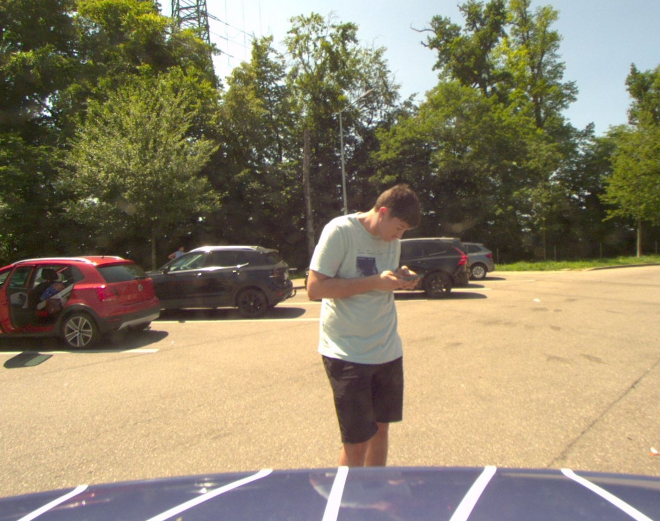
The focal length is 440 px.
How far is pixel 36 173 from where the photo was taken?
20938 millimetres

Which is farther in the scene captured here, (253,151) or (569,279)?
(253,151)

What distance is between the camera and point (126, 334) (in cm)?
726

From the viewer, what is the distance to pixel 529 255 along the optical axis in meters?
32.9

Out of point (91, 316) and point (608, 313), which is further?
point (608, 313)

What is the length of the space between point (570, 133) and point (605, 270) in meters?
17.7

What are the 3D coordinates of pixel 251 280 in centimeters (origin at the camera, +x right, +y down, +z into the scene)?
(-168, 42, 955)

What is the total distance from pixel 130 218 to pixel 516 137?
2435 cm

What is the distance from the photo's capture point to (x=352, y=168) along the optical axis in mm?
27616

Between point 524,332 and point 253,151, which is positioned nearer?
point 524,332

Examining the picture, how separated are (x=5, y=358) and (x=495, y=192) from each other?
28.1 metres

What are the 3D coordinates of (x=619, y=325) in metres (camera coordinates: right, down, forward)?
(5.39, 1.20, 7.91)

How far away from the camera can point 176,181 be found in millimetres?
17068

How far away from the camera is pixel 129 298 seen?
24.5 ft

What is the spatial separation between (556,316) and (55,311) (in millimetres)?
9451

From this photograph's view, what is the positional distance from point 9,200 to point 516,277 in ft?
79.3

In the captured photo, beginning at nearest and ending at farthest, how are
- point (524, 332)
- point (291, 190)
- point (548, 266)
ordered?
1. point (524, 332)
2. point (548, 266)
3. point (291, 190)

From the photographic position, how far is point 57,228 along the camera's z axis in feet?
67.6

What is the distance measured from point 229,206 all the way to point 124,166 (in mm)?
8836

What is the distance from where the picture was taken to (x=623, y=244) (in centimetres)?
3361

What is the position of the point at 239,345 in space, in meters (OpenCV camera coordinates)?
(-1.54, 1.46, 7.62)

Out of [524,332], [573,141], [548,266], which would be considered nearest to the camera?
[524,332]

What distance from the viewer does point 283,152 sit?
31.6m
